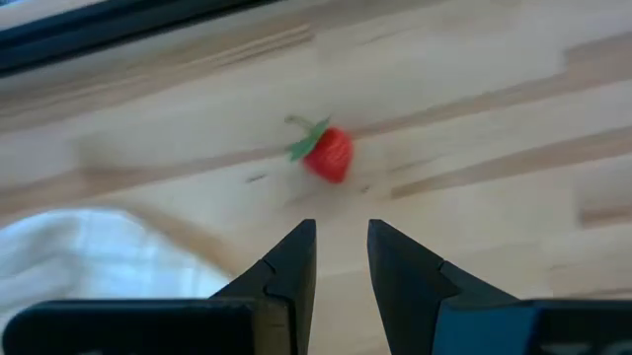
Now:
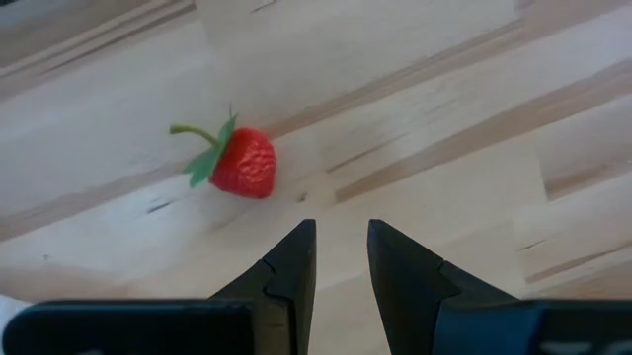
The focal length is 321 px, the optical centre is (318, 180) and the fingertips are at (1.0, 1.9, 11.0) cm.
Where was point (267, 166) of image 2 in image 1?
[346, 157]
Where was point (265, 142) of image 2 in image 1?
[345, 140]
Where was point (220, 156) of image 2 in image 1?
[314, 143]
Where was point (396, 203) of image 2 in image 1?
[439, 208]
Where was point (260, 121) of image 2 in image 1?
[345, 125]
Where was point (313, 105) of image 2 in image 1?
[388, 118]
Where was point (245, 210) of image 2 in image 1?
[321, 190]
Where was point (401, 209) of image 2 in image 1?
[441, 215]
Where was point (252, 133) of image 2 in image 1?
[337, 132]
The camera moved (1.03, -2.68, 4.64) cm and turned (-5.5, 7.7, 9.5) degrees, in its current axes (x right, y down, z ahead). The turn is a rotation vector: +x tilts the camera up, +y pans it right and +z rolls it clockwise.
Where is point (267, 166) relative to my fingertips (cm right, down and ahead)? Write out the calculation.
Same point in image 1: (346, 157)
Lens distortion: small
Corrected for the turn = (346, 157) rotated by (5.5, -7.7, -9.5) degrees = (296, 125)
Shift in y = 125 − 166 = -41 px
Pixels from centre = 125 − 180 = -55 px
Depth = (focal length × move down − pixels from centre × move ahead) ÷ shift = (321 × (-2.68) − (-55) × 4.64) ÷ (-41) = (-860.28 − (-255.2)) ÷ (-41) = -605.08 ÷ (-41) = 14.8 cm
Right of the camera = (x − centre x) × depth ÷ focal length = (267 − 318) × 14.8 ÷ 321 = -2.4 cm
Down from the camera = (y − centre y) × depth ÷ focal length = (166 − 180) × 14.8 ÷ 321 = -0.6 cm
From the fingertips = (right, down, depth) − fingertips = (-2.4, -0.6, 14.8) − (1.0, 1.9, 11.0) = (-3.4, -2.5, 3.8) cm
Between the fingers? no
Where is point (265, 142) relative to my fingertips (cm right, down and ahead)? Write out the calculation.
Same point in image 1: (345, 140)
Lens distortion: small
Corrected for the turn = (345, 140) rotated by (5.5, -7.7, -9.5) degrees = (292, 108)
Shift in y = 108 − 142 = -34 px
Pixels from centre = 108 − 180 = -72 px
Depth = (focal length × move down − pixels from centre × move ahead) ÷ shift = (321 × (-2.68) − (-72) × 4.64) ÷ (-34) = (-860.28 − (-334.08)) ÷ (-34) = -526.2 ÷ (-34) = 15.5 cm
Right of the camera = (x − centre x) × depth ÷ focal length = (265 − 318) × 15.5 ÷ 321 = -2.6 cm
Down from the camera = (y − centre y) × depth ÷ focal length = (142 − 180) × 15.5 ÷ 321 = -1.8 cm
From the fingertips = (right, down, depth) − fingertips = (-2.6, -1.8, 15.5) − (1.0, 1.9, 11.0) = (-3.6, -3.7, 4.5) cm
Between the fingers? no
